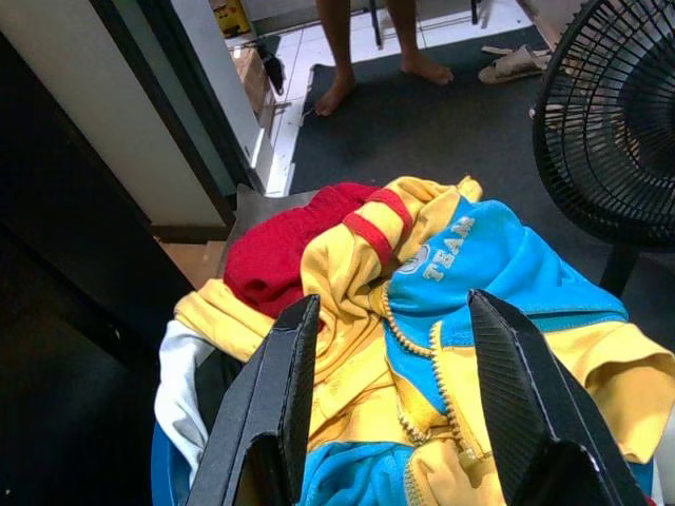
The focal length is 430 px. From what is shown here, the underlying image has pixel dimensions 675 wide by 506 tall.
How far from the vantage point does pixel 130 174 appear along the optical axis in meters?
1.041

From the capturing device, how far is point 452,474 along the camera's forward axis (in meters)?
0.201

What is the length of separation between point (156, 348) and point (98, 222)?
124 millimetres

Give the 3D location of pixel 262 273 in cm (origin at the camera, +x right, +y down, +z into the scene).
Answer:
(-5.6, 1.3, 30.4)

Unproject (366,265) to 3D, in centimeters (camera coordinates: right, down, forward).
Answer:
(1.5, 0.6, 27.2)

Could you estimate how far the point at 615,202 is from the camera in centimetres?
50.5

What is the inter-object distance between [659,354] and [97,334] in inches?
14.33

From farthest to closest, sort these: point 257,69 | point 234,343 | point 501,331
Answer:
1. point 257,69
2. point 234,343
3. point 501,331

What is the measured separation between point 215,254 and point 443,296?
0.959 m

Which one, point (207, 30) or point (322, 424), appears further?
point (207, 30)

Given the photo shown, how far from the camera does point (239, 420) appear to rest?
0.070 meters

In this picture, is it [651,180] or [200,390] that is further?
[651,180]

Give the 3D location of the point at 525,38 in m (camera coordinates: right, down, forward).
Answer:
(0.618, -0.732, 1.443)

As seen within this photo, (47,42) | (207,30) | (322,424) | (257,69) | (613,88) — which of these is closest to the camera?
(322,424)

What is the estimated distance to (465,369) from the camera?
9.13 inches

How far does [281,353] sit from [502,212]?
24.6 centimetres

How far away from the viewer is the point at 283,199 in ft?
3.940

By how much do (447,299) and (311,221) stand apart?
0.127 m

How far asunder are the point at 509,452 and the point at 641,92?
499 mm

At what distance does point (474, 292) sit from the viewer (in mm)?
110

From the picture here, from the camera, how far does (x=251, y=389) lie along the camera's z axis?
7.6 cm

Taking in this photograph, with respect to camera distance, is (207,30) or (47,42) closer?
(47,42)

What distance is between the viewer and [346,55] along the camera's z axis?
1409 millimetres
